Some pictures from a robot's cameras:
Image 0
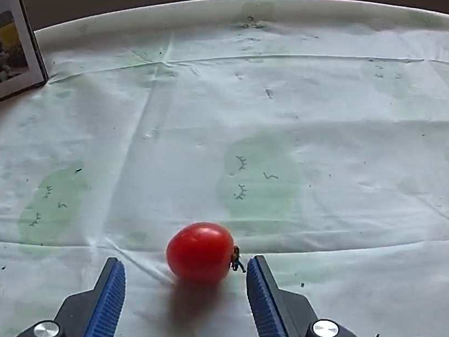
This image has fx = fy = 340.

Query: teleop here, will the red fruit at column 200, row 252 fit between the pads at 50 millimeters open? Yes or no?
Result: Yes.
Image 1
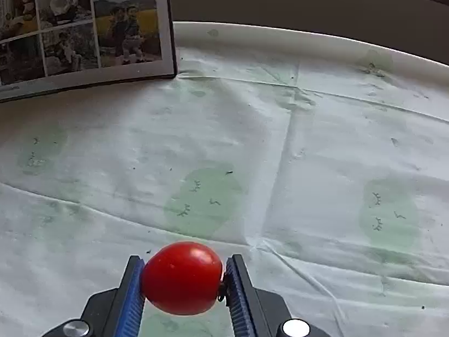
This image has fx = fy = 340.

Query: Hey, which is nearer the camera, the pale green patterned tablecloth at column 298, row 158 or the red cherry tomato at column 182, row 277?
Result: In the depth comparison of the pale green patterned tablecloth at column 298, row 158 and the red cherry tomato at column 182, row 277, the closer one is the red cherry tomato.
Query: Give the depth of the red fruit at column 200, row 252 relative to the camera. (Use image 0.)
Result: Measured from the camera, the red fruit at column 200, row 252 is 133 millimeters away.
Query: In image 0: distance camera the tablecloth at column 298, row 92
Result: The camera is separated from the tablecloth at column 298, row 92 by 233 millimeters.
